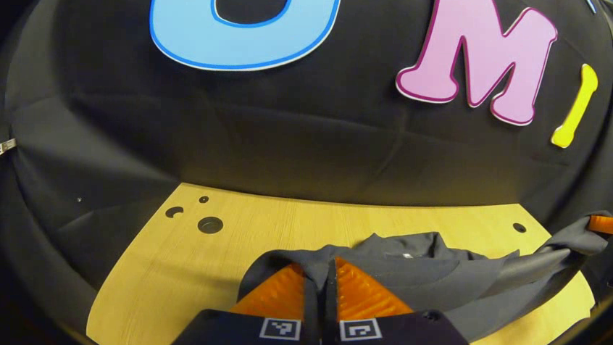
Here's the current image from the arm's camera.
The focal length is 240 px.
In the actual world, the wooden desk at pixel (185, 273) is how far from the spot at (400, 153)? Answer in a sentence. The wooden desk at pixel (185, 273) and the spot at (400, 153) are 468 millimeters apart.
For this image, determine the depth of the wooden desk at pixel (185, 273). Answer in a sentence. The distance between the lens and the wooden desk at pixel (185, 273) is 328 millimeters.
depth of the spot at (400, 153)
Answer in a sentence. The spot at (400, 153) is at a depth of 417 millimeters.
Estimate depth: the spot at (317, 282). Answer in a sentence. In camera coordinates, the spot at (317, 282) has a depth of 109 millimeters.
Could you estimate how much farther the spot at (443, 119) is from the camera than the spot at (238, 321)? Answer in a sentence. From the camera, the spot at (443, 119) is more distant than the spot at (238, 321) by 290 millimeters.
